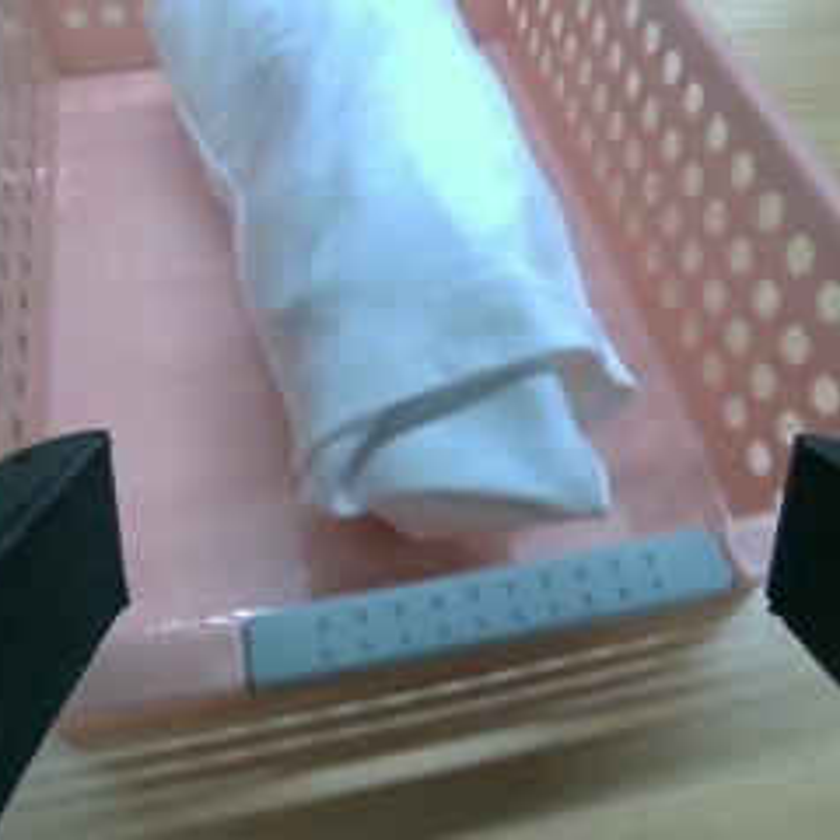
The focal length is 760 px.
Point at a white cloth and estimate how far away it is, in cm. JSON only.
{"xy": [446, 365], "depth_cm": 16.0}
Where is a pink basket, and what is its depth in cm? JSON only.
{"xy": [54, 316], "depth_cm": 25.0}
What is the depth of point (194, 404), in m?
0.236
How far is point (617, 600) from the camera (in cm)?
12.0
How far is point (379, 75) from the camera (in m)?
0.180
